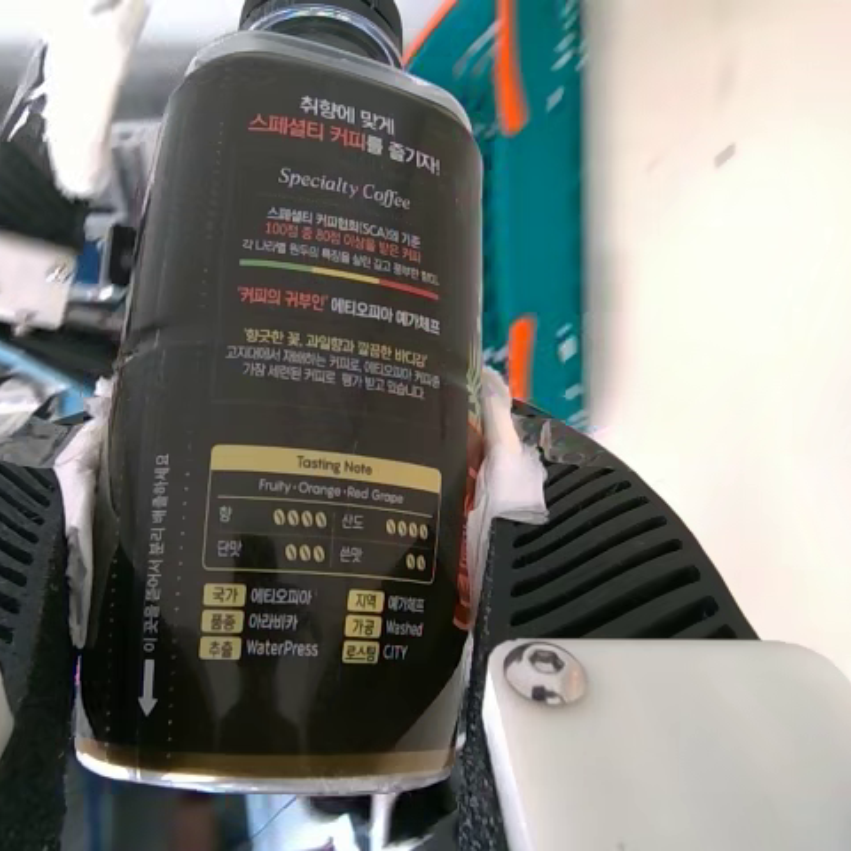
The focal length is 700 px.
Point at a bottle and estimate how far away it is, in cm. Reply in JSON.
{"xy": [273, 648], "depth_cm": 8.6}
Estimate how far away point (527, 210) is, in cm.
48.5
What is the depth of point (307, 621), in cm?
8.7
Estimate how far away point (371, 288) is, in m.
0.097
